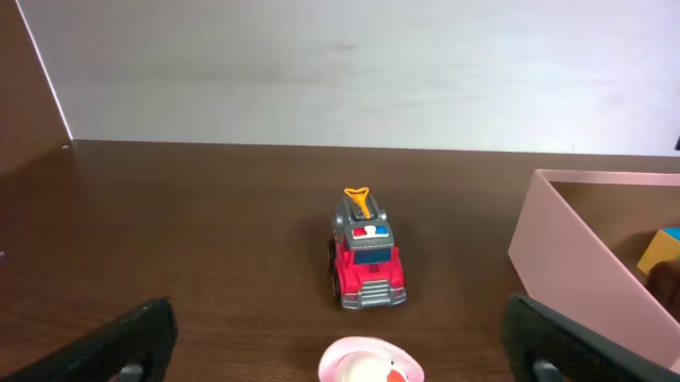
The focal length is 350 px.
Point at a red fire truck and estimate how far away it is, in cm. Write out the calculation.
Position in the image: (364, 263)
Endpoints: (354, 190), (371, 305)
Size in the image = √((371 − 354)² + (305 − 190)²) = 116 px
Real size ≈ 10.7 cm
Depth = focal length × real size / size in the image = 350 × 10.7 / 116 = 32.3 cm
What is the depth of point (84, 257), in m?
0.36
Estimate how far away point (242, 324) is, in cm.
29.0
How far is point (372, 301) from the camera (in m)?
0.28
